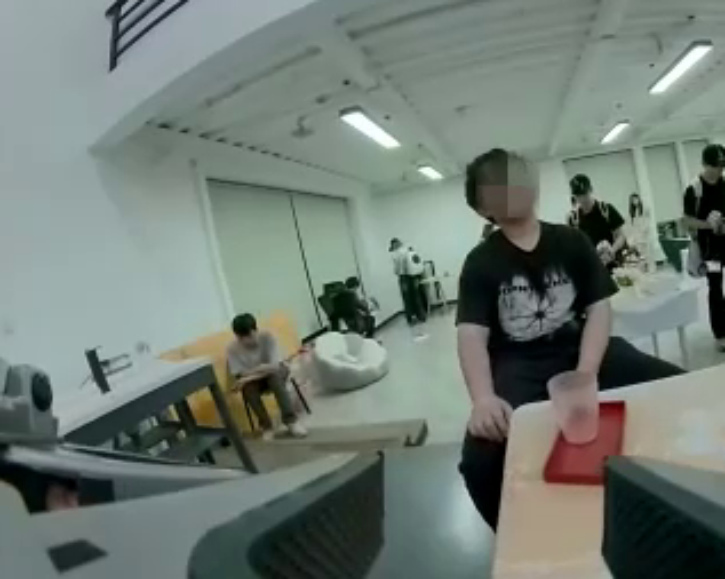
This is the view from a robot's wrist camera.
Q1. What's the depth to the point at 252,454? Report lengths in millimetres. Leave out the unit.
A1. 2426

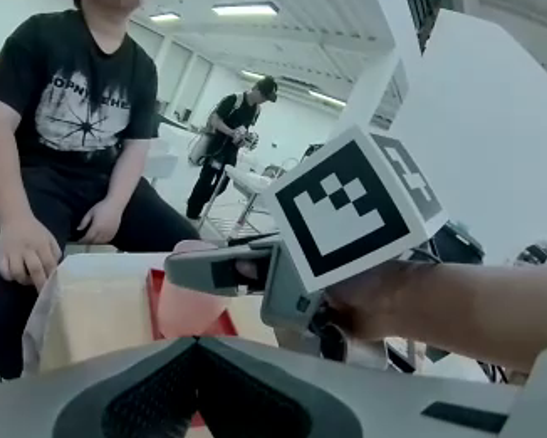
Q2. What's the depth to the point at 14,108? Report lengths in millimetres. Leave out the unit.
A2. 310

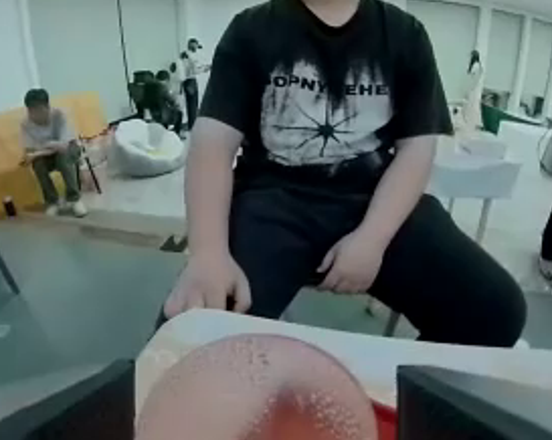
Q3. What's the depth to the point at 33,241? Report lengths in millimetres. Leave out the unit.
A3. 1616

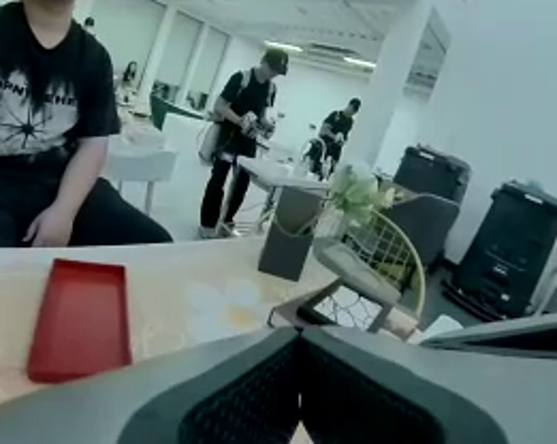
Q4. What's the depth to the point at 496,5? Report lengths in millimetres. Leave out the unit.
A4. 2416

